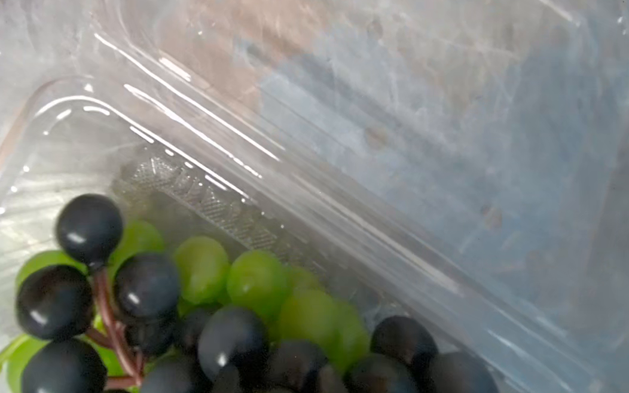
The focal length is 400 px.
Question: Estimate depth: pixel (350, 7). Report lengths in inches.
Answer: ~6.0 in.

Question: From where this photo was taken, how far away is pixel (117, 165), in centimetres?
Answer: ~14.9 cm.

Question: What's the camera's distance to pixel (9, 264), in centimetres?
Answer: ~14.9 cm.

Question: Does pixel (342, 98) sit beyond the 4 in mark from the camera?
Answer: Yep.

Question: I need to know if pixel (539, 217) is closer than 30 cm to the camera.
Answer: Yep.

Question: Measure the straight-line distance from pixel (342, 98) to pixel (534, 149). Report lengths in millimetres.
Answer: ~79 mm.

